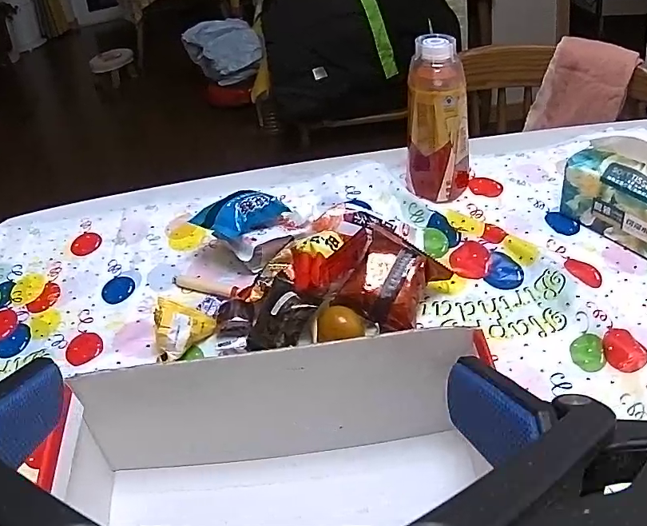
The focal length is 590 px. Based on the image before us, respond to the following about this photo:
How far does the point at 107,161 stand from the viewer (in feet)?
8.030

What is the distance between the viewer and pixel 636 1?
3006 millimetres

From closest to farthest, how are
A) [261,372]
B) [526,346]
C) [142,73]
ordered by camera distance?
[261,372] → [526,346] → [142,73]

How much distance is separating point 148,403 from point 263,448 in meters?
0.094

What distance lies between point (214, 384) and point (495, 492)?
1.104 feet

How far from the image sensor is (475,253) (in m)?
0.602

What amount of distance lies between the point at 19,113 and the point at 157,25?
1004 millimetres

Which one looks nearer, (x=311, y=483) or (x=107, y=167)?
(x=311, y=483)

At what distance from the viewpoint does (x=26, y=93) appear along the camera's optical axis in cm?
334.2

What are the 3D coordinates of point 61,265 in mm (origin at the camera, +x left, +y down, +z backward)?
(305, 6, -653)

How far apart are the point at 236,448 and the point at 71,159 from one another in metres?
2.392

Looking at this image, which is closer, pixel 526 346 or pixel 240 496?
pixel 240 496

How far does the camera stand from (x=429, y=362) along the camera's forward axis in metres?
0.395

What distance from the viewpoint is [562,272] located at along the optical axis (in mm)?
551

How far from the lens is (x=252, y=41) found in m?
2.659

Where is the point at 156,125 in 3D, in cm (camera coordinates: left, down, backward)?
(77.1, -63.6, -265.7)

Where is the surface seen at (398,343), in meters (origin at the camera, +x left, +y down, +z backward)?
(-0.049, 0.052, -0.384)

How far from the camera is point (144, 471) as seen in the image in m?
0.432

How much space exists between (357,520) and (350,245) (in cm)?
25.3

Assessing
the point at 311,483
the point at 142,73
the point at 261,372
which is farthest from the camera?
the point at 142,73

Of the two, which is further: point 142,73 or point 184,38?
point 142,73

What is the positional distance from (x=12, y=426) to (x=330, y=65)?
2.039 metres

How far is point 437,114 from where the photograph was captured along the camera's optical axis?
24.39 inches
